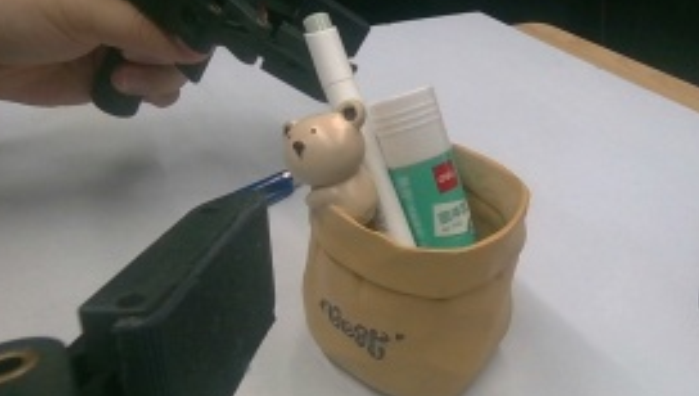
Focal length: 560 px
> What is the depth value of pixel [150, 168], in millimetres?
The camera is 361 mm from pixel [150, 168].
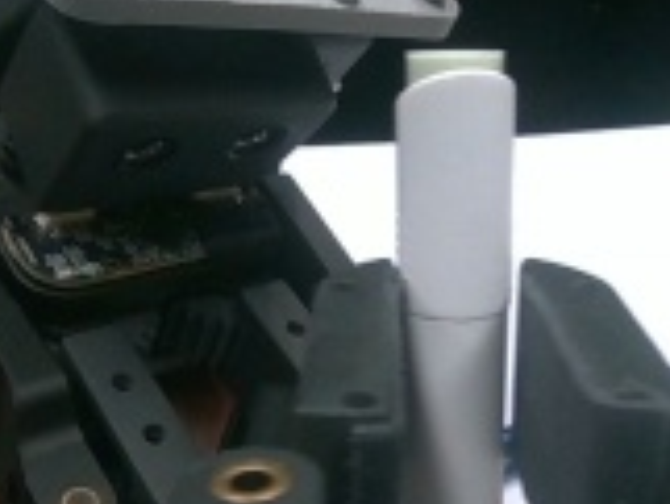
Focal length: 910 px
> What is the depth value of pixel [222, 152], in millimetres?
The camera is 146 mm from pixel [222, 152].
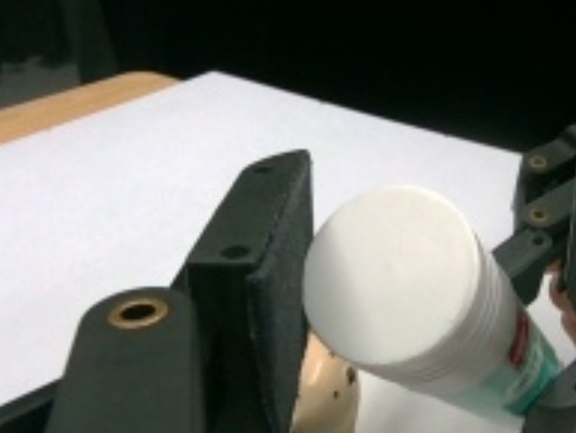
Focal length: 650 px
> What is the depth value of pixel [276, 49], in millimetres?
The camera is 1136 mm from pixel [276, 49].
